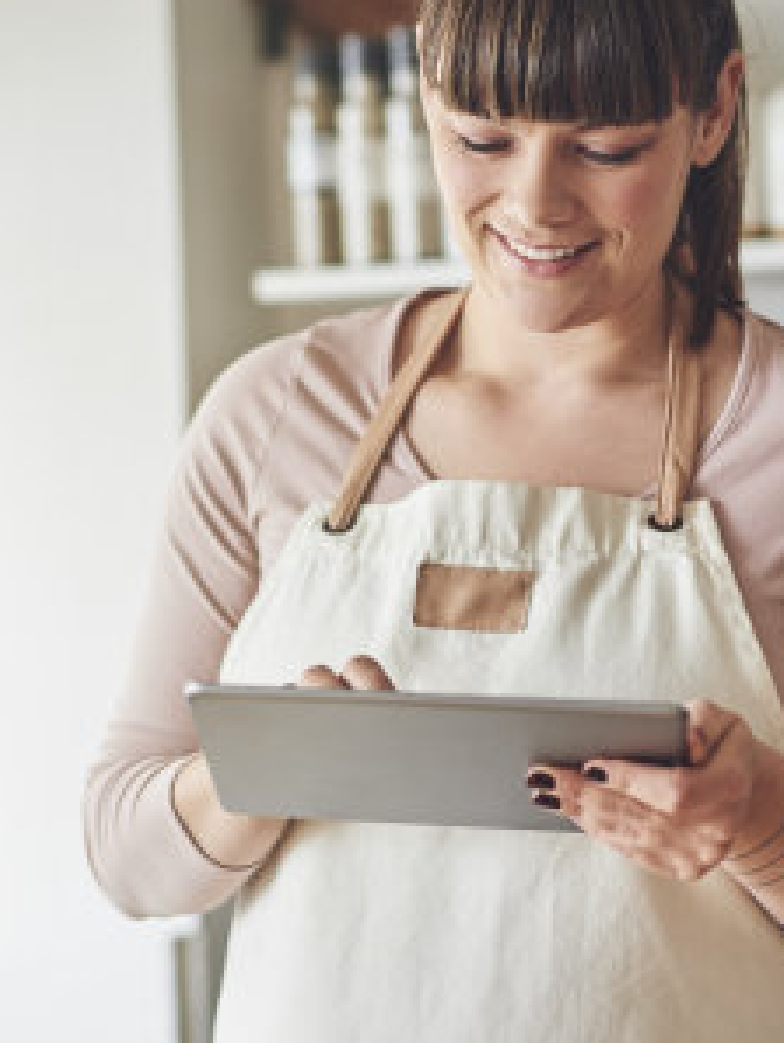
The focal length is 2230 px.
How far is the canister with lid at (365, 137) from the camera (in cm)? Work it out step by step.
Edges: (356, 37), (364, 266)
Actual size ~ 28.6 cm
Size in the image = sqrt((364 - 356)**2 + (266 - 37)**2) = 229 px
Distance from the camera = focal length * actual size / size in the image = 2230 * 28.6 / 229 = 278.5 cm
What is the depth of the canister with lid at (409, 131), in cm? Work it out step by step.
Edges: (400, 30), (418, 263)
Actual size ~ 29.0 cm
Size in the image = sqrt((418 - 400)**2 + (263 - 30)**2) = 234 px
Distance from the camera = focal length * actual size / size in the image = 2230 * 29.0 / 234 = 276.4 cm
